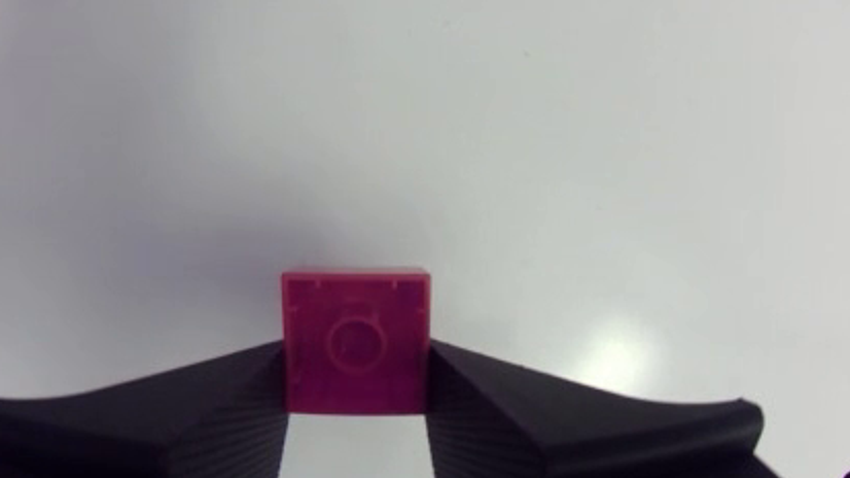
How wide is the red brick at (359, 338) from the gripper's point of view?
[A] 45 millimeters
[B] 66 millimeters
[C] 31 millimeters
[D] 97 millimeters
C

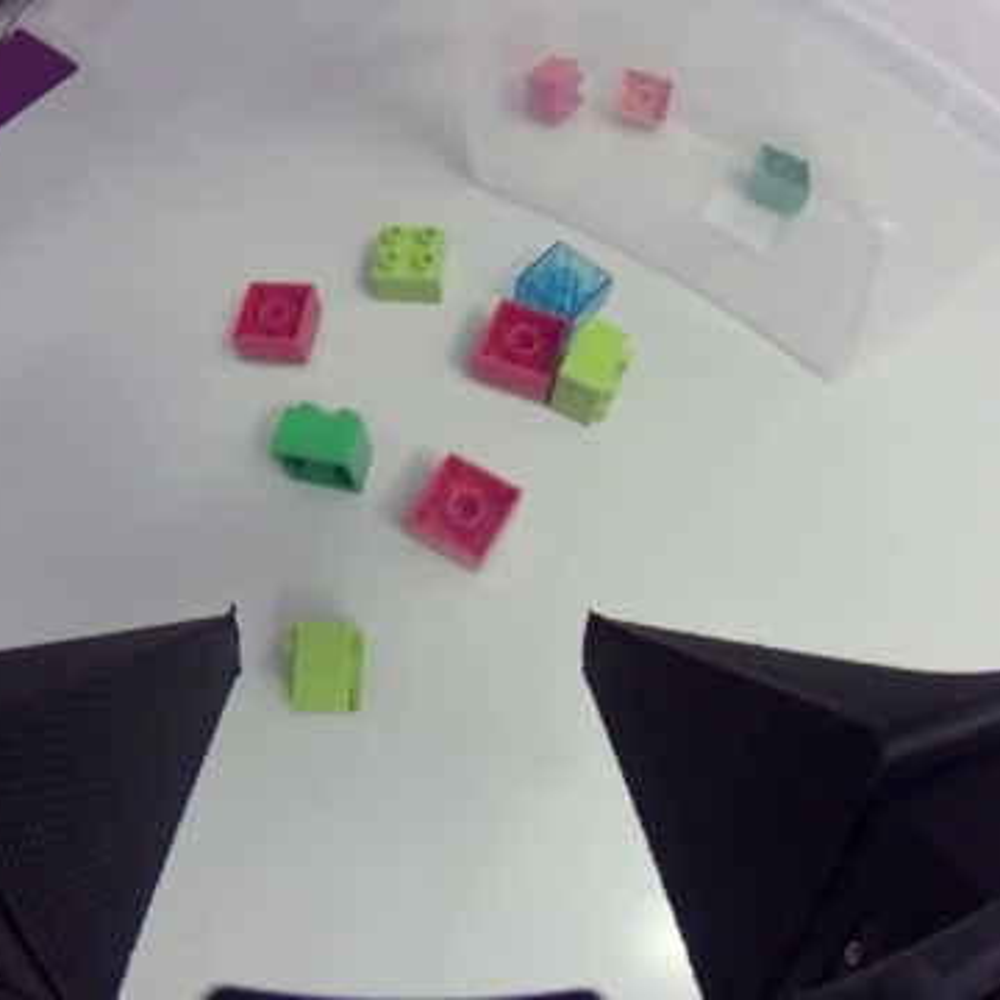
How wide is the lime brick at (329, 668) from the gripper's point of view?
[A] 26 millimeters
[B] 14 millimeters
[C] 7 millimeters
A

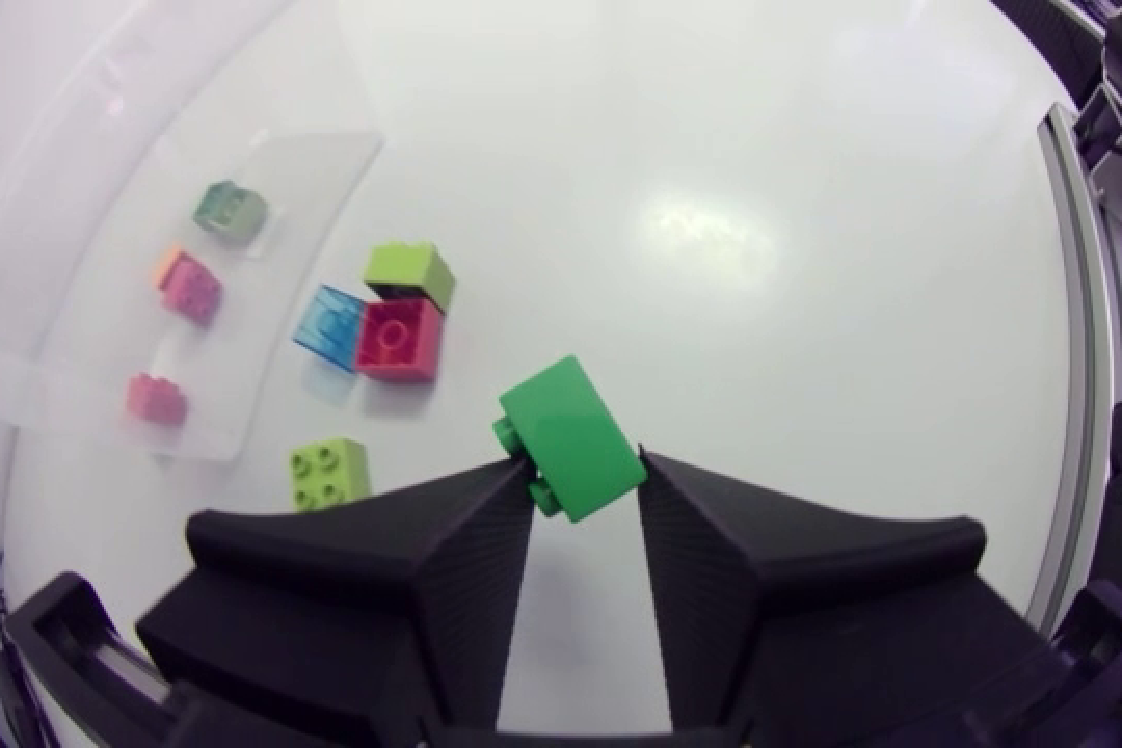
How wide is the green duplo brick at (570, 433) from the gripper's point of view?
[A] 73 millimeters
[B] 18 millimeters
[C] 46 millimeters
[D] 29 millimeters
B

